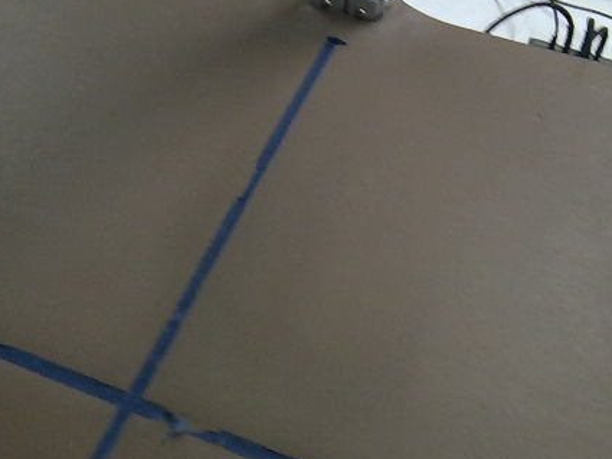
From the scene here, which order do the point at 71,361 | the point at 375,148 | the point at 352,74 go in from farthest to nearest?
1. the point at 352,74
2. the point at 375,148
3. the point at 71,361

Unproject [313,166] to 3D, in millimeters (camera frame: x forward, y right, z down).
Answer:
(507, 6, -48)

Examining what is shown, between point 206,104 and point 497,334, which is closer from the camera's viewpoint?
point 497,334

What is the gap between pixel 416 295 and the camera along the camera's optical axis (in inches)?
17.60

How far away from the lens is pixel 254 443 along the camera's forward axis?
0.40m

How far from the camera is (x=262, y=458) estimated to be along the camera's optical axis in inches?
15.48

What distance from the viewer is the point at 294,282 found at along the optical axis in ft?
1.49

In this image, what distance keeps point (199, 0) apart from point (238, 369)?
35.3 centimetres

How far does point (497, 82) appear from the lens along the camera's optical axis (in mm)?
549

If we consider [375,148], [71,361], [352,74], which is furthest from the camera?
[352,74]

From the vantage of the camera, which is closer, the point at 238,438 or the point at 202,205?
the point at 238,438

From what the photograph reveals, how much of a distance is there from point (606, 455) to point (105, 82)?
1.512 feet

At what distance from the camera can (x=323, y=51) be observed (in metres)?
0.57

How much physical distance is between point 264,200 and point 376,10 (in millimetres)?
206

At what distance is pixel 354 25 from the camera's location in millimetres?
587

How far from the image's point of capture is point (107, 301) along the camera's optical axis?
1.477 ft

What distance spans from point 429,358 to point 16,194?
320 millimetres

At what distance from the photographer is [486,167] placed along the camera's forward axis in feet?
1.65

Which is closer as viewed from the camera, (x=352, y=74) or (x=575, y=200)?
(x=575, y=200)

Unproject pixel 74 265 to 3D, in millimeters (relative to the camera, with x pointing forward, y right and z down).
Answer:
(466, -159, 25)

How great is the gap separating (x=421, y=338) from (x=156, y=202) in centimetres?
21.5

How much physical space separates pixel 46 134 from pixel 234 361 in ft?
0.80

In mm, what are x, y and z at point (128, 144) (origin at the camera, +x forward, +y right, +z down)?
(522, -136, -66)
